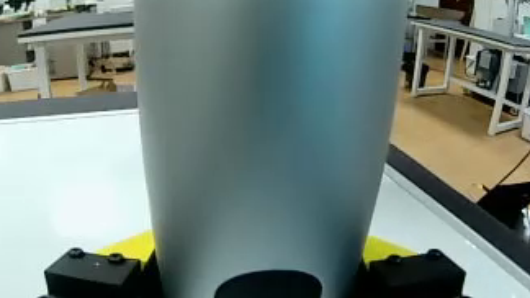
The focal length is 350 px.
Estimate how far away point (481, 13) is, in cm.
496.2
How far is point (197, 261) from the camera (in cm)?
7.2
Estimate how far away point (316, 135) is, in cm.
6.3
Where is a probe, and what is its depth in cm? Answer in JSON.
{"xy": [260, 136], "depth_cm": 6.1}
